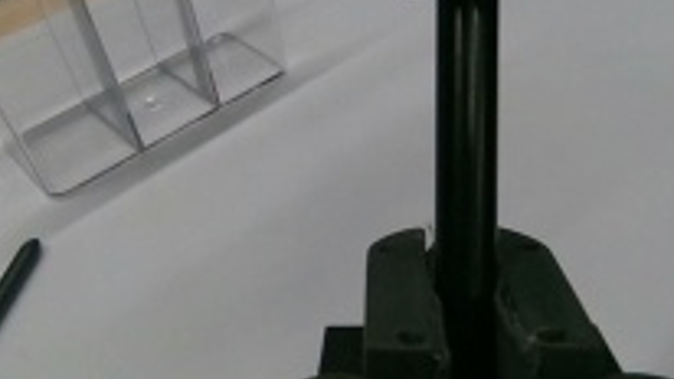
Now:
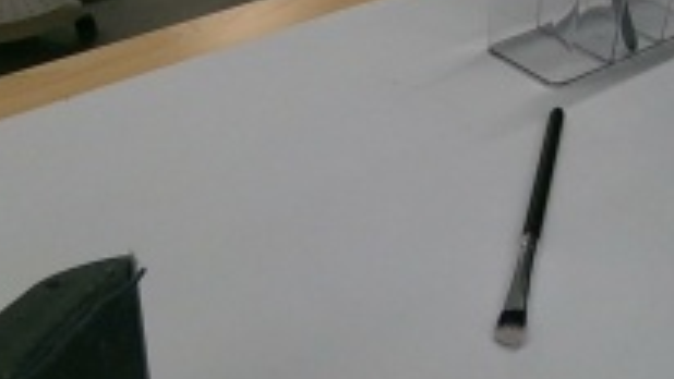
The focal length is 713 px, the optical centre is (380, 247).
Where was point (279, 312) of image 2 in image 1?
out of view
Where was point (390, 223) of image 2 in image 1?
out of view
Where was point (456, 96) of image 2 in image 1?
out of view
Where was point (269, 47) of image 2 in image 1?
out of view
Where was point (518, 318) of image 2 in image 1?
out of view
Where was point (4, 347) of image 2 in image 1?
on the gripper
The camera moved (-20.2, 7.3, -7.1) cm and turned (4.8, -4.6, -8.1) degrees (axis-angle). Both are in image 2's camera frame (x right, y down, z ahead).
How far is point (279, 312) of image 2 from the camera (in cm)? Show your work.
Match in image 1: out of view, so can't triangulate
Estimated depth ~ 26.6 cm
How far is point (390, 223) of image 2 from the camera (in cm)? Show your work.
Match in image 1: out of view, so can't triangulate
Estimated depth ~ 30.1 cm
